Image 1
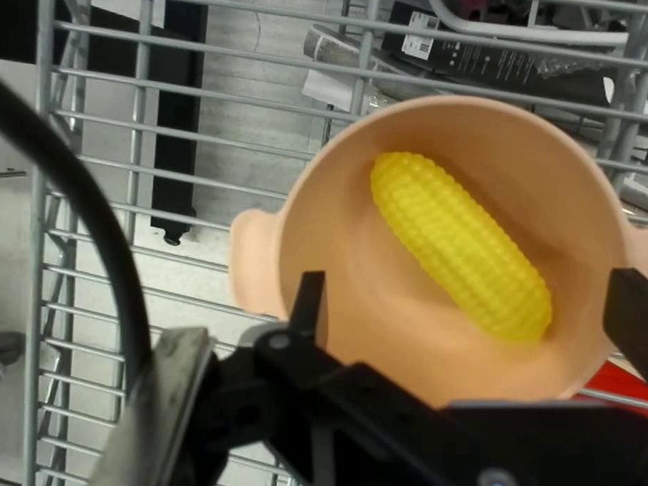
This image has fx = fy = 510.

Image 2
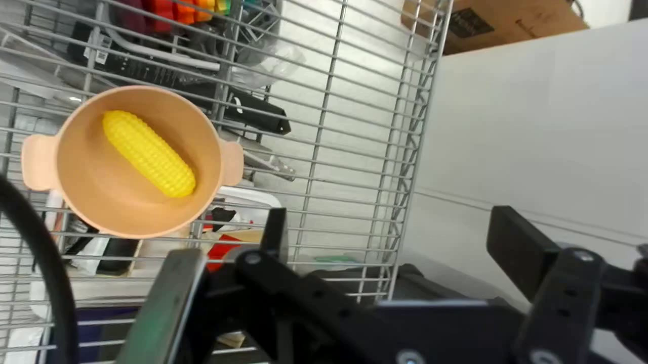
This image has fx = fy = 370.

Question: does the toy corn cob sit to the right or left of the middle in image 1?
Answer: Right.

